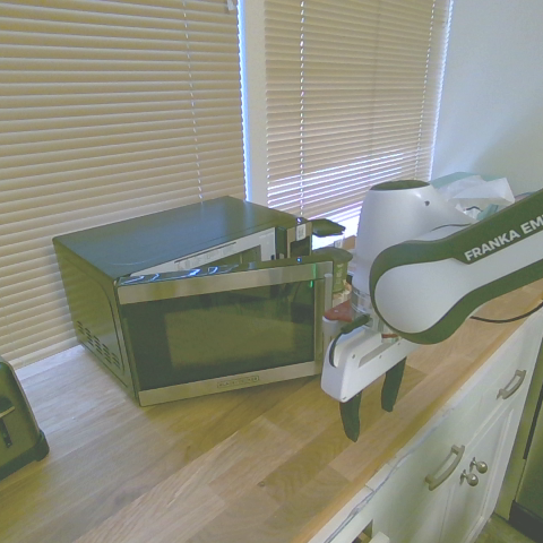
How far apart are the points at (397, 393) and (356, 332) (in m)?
0.179
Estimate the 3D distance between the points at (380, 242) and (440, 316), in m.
0.138
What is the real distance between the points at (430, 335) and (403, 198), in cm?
15.9
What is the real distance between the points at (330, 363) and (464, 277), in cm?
21.4
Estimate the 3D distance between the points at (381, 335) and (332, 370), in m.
0.078
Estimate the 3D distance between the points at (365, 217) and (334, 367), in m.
0.179
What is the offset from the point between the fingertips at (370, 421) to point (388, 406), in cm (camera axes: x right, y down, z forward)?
3.1, -1.5, 2.1
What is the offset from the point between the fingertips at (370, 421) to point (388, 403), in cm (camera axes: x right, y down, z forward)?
3.0, -2.1, 1.9
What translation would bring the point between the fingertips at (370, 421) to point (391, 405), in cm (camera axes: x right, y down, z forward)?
3.5, -1.8, 1.6
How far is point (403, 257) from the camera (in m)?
0.410
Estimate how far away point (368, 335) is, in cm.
54.8
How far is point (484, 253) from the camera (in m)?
0.364
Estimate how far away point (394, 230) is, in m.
0.500
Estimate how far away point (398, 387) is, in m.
0.663
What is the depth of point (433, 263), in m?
0.390
